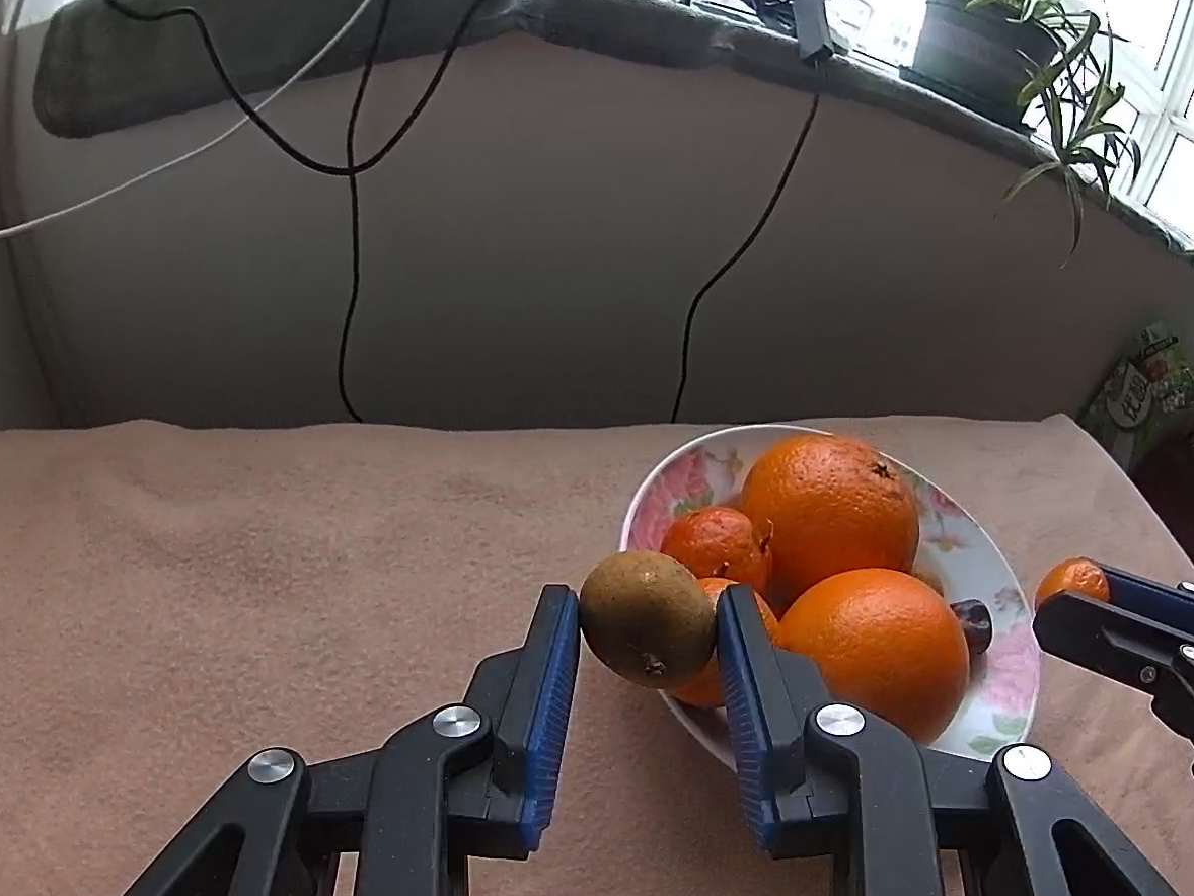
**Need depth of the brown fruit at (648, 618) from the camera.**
Roughly 11.3 centimetres.

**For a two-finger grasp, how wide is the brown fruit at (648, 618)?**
About 2.9 centimetres.

